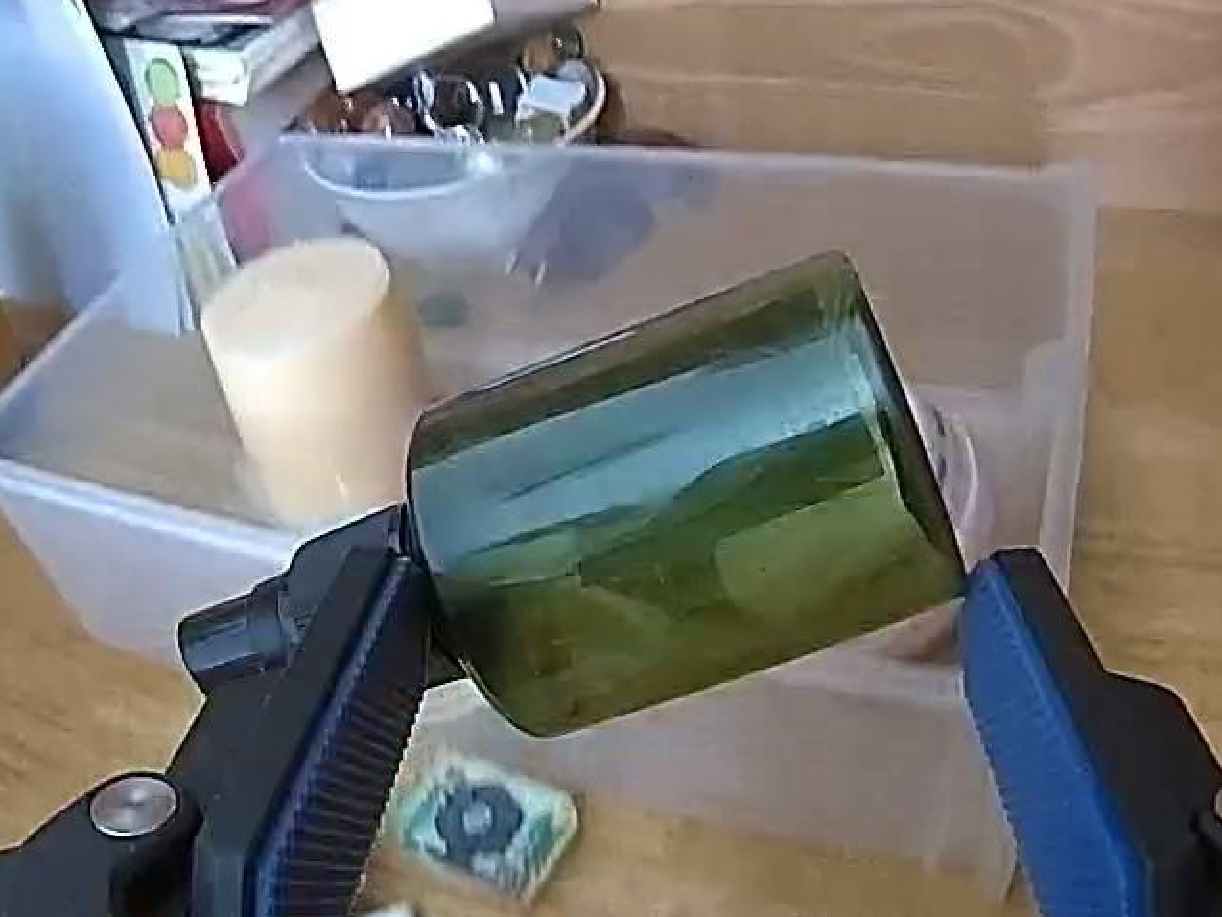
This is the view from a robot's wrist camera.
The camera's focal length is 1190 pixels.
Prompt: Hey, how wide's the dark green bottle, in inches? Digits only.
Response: 2.0

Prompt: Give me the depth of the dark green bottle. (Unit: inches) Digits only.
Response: 4.5

